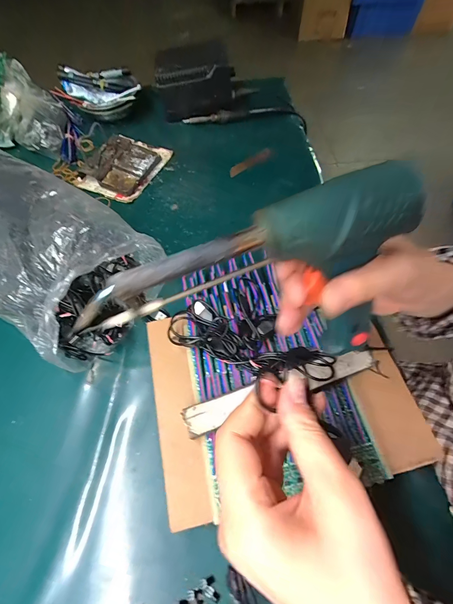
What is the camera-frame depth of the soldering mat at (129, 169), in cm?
53.1
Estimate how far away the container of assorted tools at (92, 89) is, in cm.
58.3
